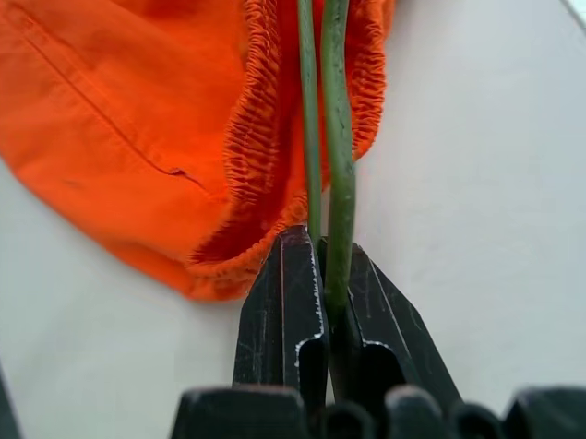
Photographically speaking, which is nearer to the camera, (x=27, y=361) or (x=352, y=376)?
(x=352, y=376)

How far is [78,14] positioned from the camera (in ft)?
0.56

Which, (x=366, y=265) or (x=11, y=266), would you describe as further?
(x=11, y=266)

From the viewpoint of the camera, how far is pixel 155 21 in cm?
18.0

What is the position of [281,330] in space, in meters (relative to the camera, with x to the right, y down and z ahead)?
(-0.002, 0.018, 0.060)

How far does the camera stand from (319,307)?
62 millimetres

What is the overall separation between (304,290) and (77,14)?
0.607 feet

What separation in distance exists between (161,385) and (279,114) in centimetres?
11.9

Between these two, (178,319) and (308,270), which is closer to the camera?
(308,270)

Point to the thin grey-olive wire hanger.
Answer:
(339, 173)

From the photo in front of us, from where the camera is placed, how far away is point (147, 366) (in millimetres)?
150

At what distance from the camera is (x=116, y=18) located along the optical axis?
0.17 m

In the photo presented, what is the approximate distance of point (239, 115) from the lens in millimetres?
100

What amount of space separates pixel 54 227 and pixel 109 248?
3.2cm

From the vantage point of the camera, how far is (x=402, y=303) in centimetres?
6.6

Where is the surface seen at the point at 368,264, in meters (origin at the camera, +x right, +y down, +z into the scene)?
(0.015, 0.009, 0.073)

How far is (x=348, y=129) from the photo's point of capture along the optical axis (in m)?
0.07

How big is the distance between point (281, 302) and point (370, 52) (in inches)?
2.85
